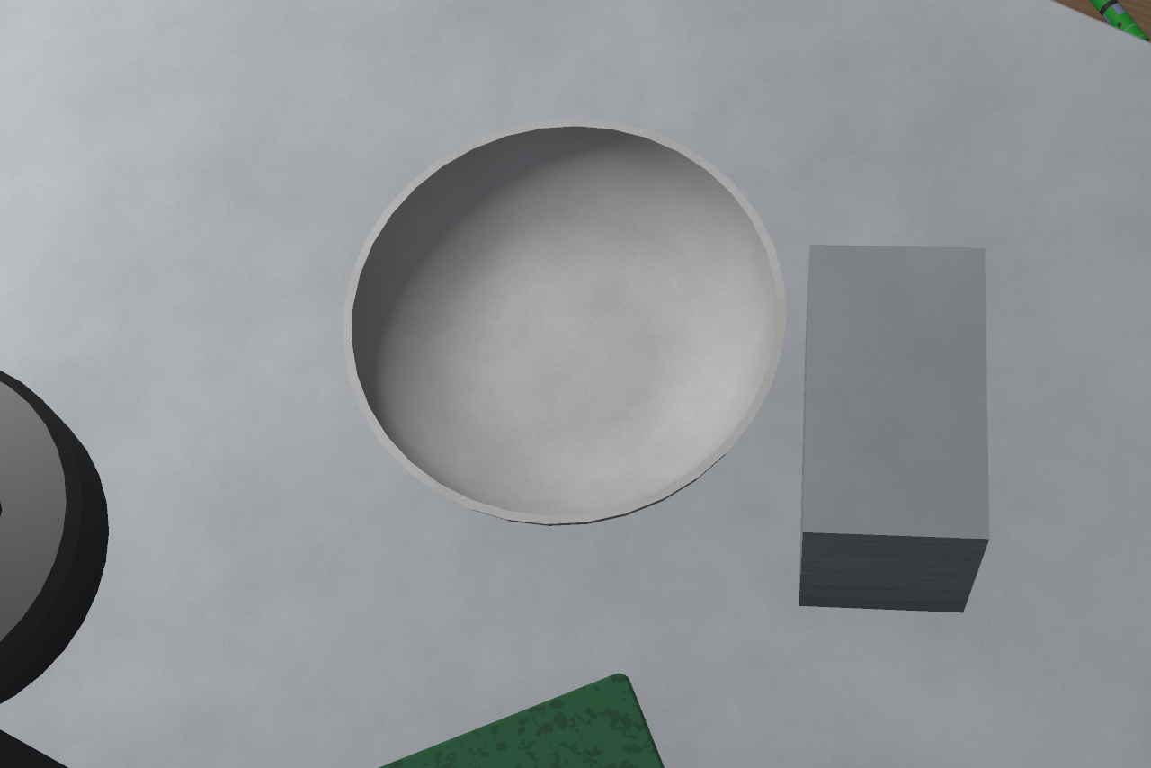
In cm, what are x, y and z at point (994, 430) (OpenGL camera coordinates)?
(14.1, -1.6, -62.5)

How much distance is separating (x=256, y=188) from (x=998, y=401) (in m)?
0.279

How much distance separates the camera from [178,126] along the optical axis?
702mm

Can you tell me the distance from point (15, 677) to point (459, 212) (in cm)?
21.6

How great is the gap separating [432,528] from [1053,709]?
211 millimetres

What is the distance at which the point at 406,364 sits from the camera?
63.9cm

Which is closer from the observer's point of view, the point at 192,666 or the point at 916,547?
the point at 916,547

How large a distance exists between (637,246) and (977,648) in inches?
7.13

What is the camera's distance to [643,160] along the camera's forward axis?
64.5 cm

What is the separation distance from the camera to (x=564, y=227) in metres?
0.661

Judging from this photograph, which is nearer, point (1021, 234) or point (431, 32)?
point (1021, 234)

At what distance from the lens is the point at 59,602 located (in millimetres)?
604

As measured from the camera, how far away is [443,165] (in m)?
0.640

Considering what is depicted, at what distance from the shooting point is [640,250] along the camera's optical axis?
25.83 inches

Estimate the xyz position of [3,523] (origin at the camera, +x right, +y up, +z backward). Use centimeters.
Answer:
(-18.7, -4.6, -60.8)

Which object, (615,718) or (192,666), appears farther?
(192,666)

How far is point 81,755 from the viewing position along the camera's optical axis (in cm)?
61.2

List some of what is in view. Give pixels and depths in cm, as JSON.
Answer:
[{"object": "block", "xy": [894, 428], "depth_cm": 54.6}]
